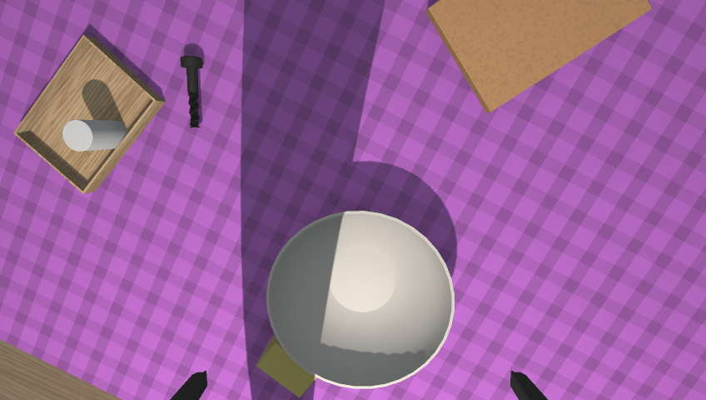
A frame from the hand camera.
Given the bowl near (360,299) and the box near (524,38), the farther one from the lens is the bowl.
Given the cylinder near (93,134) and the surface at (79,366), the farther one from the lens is the surface at (79,366).
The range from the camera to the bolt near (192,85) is 17.8 inches.
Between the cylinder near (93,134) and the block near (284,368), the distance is 12.7 inches.
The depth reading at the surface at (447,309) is 17.1 inches.
